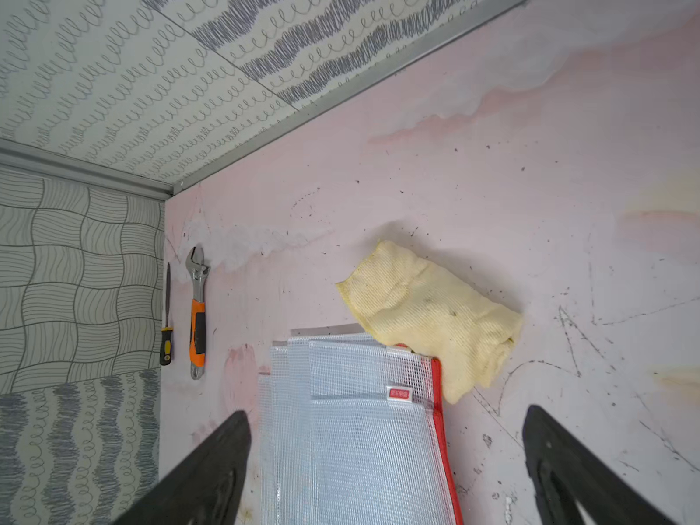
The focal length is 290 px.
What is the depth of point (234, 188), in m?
0.481
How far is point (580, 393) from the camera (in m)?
0.226
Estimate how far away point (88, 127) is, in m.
0.424
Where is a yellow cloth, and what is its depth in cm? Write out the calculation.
Location: (408, 301)
Opposite edges: (367, 257), (499, 371)
Span in pixels = sqrt((499 - 367)^2 + (371 - 257)^2) = 174 px
Actual span ≈ 14.7 cm
Depth = focal length * actual span / span in pixels = 290 * 14.7 / 174 = 24.5 cm
